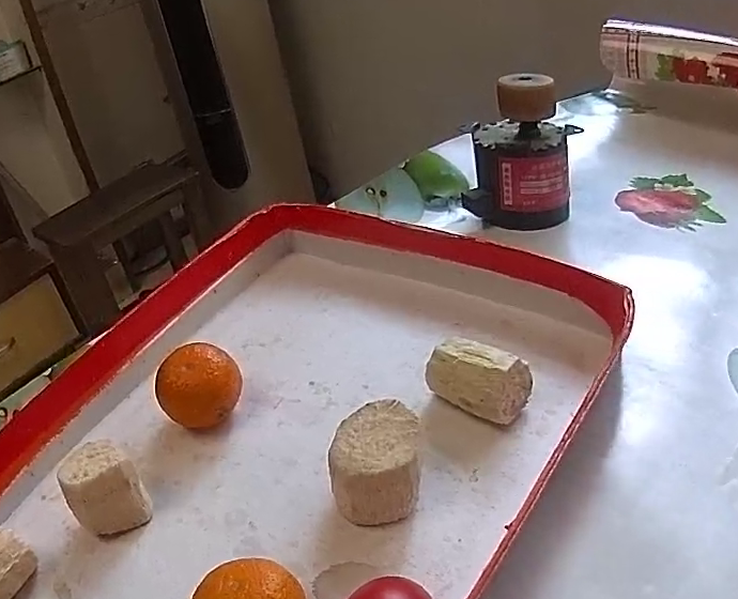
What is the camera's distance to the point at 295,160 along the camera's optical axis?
2.117 metres

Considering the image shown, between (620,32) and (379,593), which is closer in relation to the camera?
(379,593)

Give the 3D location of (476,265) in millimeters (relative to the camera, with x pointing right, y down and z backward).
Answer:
(52, -17, -319)

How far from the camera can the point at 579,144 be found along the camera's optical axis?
507 millimetres

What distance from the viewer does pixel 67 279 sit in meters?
1.543

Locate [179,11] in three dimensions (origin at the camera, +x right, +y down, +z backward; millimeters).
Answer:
(-519, -860, -1721)

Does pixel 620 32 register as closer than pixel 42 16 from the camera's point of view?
Yes

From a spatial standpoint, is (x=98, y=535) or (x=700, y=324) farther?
(x=700, y=324)

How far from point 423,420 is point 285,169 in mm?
1916

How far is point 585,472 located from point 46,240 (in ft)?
4.925

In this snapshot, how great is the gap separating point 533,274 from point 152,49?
205.9 cm

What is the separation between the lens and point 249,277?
363mm

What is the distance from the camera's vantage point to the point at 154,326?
0.313 m

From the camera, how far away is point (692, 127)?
20.77 inches

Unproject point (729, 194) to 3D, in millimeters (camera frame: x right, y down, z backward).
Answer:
(250, -89, -414)

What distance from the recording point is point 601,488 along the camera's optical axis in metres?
0.222

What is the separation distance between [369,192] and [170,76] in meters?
1.689

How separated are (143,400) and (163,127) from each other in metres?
2.009

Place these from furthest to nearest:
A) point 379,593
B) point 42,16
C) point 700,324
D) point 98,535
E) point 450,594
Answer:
point 42,16 → point 700,324 → point 98,535 → point 450,594 → point 379,593

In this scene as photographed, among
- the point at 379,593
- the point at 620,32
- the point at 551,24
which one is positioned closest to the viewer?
the point at 379,593

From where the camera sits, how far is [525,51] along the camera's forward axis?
153.8 centimetres

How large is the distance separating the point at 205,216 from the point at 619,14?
1085mm

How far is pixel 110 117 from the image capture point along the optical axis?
6.666 ft
